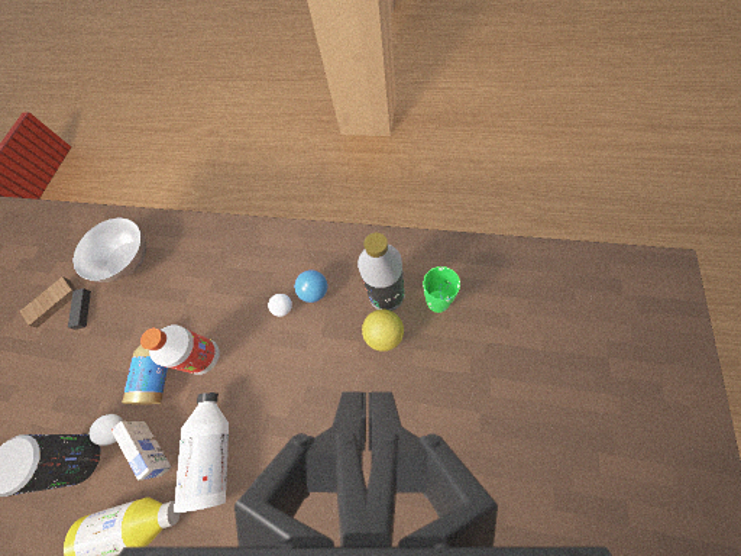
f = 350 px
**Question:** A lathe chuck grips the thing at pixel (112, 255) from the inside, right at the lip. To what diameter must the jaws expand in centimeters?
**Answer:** 13

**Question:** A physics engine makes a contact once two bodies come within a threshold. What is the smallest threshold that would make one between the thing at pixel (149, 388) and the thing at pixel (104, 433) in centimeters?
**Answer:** 2

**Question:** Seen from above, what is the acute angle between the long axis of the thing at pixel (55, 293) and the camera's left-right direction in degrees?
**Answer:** 47

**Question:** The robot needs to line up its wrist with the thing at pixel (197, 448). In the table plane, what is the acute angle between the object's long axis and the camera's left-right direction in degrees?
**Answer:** 83

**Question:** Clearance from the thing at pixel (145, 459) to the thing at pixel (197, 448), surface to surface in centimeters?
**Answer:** 4

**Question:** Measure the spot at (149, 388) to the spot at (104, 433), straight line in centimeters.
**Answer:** 9

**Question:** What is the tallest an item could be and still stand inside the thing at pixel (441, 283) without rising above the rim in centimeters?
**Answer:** 8

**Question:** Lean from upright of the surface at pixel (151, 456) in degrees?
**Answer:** 1

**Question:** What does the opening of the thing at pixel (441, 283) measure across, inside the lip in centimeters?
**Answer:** 5

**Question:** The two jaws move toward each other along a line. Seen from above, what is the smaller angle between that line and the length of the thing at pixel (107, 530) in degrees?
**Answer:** 16

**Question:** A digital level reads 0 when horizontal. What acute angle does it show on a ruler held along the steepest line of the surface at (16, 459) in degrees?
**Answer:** 0

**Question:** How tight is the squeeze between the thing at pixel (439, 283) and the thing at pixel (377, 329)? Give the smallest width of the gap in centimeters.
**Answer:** 5

